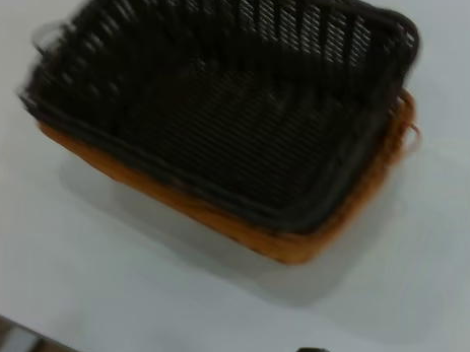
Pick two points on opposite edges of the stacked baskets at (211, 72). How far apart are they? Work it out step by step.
True size ≈ 30.5 cm
Edge pixels: (83, 7), (392, 166)
Apparent size = √((392 − 83)² + (166 − 7)²) = 348 px
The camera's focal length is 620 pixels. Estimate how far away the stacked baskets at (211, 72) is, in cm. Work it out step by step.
Depth = focal length × true size / apparent size = 620 × 30.5 / 348 = 54.3 cm
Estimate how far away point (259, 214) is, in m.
0.422
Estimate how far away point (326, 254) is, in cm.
54.0
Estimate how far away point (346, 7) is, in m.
0.491
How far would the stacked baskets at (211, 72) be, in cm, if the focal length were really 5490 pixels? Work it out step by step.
Depth = focal length × true size / apparent size = 5490 × 30.5 / 348 = 481.2 cm
